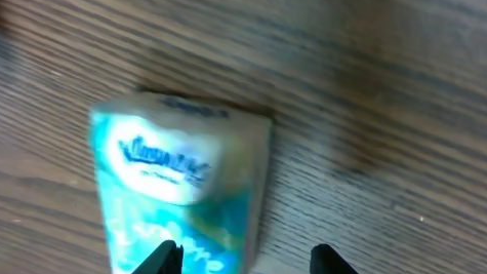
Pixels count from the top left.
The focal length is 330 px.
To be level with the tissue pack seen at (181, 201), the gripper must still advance one centimetre.
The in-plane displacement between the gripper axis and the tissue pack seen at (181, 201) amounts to two centimetres to the left and one centimetre up.
